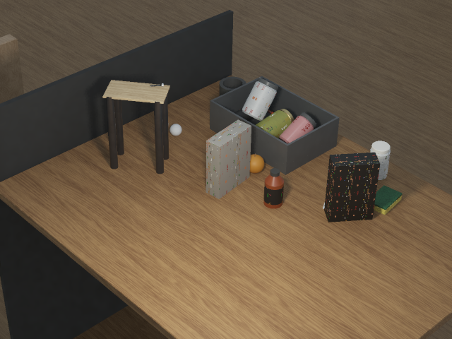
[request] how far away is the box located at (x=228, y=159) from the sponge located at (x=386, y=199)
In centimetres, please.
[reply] 53
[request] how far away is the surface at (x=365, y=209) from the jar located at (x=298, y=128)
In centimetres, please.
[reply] 42
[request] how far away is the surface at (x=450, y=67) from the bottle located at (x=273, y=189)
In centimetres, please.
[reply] 296
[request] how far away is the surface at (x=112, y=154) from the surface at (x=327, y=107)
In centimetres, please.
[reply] 229
